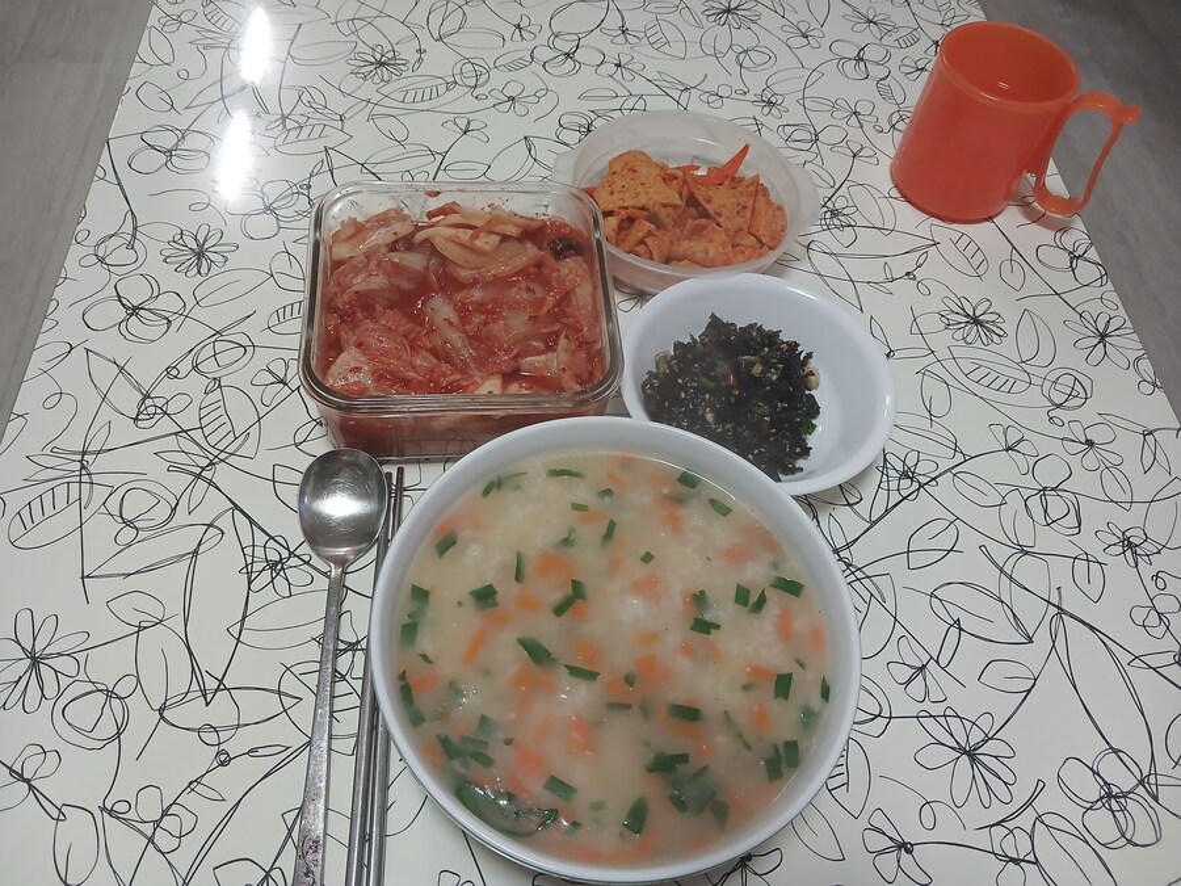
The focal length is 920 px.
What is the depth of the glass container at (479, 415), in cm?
47.7
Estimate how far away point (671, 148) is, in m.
0.538
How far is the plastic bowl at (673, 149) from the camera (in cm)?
55.6
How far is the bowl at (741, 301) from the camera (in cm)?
48.2
